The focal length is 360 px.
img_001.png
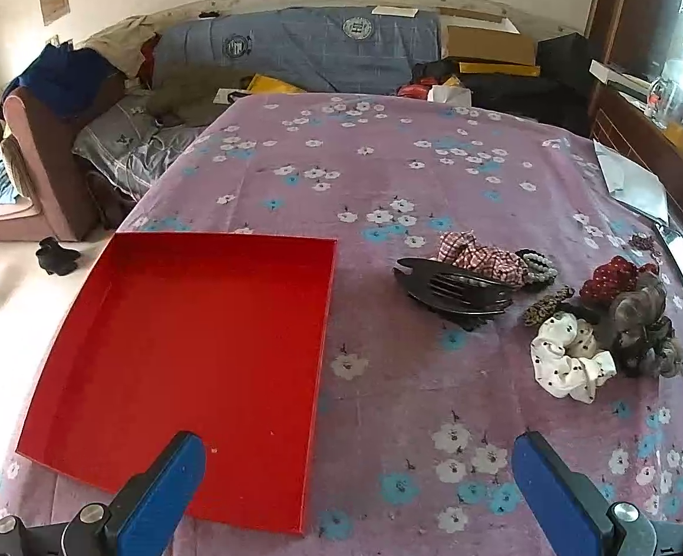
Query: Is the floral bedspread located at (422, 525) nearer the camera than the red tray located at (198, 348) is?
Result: Yes
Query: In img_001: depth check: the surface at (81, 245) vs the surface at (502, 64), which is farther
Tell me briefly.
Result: I think the surface at (81, 245).
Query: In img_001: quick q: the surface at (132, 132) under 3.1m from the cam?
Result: Yes
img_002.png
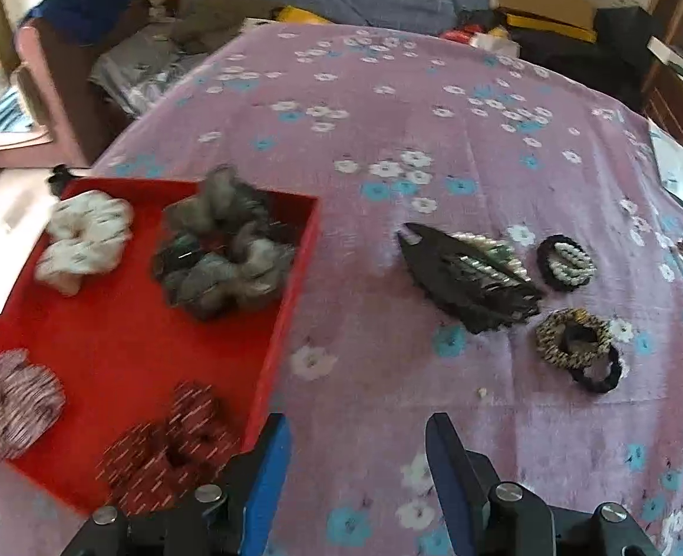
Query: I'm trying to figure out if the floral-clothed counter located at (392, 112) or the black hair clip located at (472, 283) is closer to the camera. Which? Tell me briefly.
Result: Going with the black hair clip.
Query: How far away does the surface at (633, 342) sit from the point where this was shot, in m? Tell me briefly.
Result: Maybe 0.225m.
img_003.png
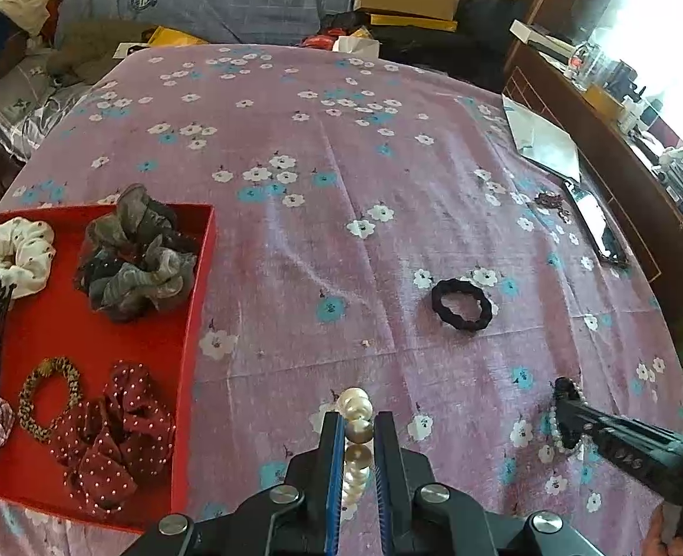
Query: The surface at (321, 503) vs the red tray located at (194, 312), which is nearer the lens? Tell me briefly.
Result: The surface at (321, 503) sits closer.
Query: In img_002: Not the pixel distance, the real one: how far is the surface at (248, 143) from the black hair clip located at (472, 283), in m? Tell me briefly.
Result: My estimate is 0.250m.
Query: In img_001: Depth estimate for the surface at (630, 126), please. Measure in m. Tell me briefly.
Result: The camera is 0.751m from the surface at (630, 126).
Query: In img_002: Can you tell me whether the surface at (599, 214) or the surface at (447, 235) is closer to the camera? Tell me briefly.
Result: The surface at (447, 235), I think.
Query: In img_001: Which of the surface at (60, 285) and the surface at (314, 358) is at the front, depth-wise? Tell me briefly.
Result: the surface at (314, 358)
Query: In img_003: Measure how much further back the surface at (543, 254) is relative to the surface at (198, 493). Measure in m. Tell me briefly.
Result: 0.197m behind.
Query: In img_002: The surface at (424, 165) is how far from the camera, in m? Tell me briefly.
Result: Maybe 0.319m.
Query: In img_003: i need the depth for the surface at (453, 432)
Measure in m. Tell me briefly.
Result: 0.236m.
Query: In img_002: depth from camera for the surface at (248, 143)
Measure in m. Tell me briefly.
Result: Roughly 0.334m.
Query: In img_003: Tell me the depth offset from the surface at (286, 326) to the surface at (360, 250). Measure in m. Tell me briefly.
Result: by 0.058m
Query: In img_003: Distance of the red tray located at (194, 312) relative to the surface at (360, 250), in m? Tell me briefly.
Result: About 0.153m.
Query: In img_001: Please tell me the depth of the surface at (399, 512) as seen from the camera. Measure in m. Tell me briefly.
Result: Its depth is about 0.195m.
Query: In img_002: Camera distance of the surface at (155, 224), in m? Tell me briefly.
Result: 0.270m from the camera.
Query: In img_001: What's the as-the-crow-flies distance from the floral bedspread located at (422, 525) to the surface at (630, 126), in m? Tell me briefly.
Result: Approximately 1.166m.
